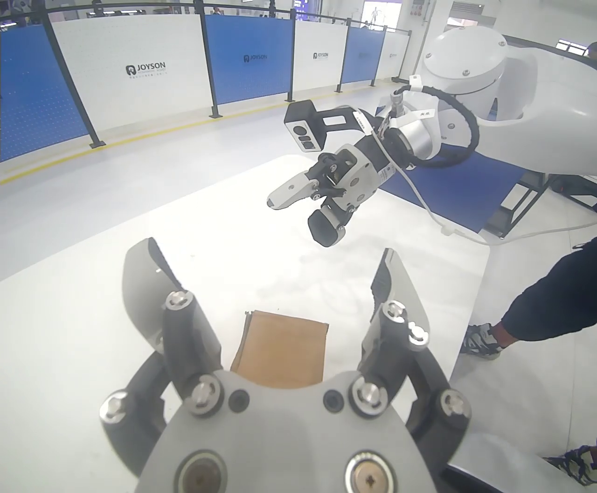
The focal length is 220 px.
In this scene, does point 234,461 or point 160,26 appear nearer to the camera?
point 234,461

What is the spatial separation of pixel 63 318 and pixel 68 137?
295.2cm

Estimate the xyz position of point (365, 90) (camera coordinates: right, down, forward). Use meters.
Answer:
(1.567, -3.210, 4.468)

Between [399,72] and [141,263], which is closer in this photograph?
[141,263]

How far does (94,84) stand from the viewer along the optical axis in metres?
2.073

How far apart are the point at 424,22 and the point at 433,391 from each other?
6.751m

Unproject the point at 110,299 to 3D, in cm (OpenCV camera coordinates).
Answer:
(-27.4, 8.2, 32.9)

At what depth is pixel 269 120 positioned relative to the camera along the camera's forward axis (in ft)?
9.911

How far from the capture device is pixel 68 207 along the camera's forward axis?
160.4 cm

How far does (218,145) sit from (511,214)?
2.705m

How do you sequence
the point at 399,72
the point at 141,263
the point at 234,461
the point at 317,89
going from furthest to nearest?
the point at 399,72 > the point at 317,89 > the point at 141,263 > the point at 234,461

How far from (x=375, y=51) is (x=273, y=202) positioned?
5788 millimetres

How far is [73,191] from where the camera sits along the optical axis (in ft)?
5.726

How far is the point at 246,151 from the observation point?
7.723 ft

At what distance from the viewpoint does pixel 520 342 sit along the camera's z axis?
997mm

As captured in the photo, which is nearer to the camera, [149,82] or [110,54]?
[110,54]

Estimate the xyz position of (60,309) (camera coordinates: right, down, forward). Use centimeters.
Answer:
(-34.3, 9.4, 31.1)

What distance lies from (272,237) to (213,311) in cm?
18.1

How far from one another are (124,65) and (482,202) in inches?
128.41

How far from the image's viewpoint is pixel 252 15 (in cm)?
274.3

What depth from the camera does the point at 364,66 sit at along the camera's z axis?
428.4 cm

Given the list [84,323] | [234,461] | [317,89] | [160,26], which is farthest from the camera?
[317,89]

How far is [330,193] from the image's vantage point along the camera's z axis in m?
0.238
